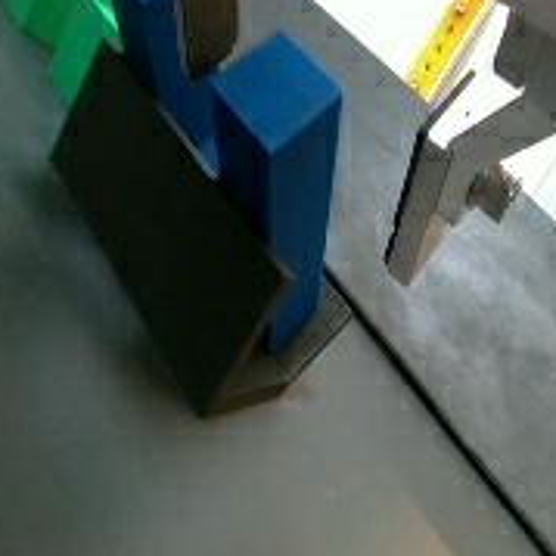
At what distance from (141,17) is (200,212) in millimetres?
57

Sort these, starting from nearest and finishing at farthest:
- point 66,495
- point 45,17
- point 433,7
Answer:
1. point 66,495
2. point 45,17
3. point 433,7

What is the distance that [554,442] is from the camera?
350 millimetres

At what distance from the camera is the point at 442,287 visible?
15.74 inches

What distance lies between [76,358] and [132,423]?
22 millimetres

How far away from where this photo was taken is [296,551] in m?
0.159

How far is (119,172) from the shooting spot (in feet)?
0.632

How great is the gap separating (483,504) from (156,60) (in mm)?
271

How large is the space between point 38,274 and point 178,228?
0.158ft

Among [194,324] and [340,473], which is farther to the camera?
[340,473]

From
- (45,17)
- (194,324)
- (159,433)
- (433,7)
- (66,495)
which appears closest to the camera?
(66,495)

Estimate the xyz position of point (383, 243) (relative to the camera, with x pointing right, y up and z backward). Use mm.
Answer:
(89, 22, -414)

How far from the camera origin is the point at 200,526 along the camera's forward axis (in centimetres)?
13.7

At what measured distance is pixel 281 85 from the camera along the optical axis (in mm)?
147

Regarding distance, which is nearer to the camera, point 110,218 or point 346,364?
point 110,218

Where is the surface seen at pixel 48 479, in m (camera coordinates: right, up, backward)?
(-0.054, -0.035, -0.114)

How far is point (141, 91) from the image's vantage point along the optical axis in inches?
7.43

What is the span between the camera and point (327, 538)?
174 mm

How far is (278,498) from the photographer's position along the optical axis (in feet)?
0.556

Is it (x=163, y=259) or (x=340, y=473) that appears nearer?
(x=163, y=259)

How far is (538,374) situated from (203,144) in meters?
0.294

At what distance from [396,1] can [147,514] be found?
0.633 m

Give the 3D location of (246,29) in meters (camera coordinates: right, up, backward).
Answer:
(-0.035, 0.207, -0.528)
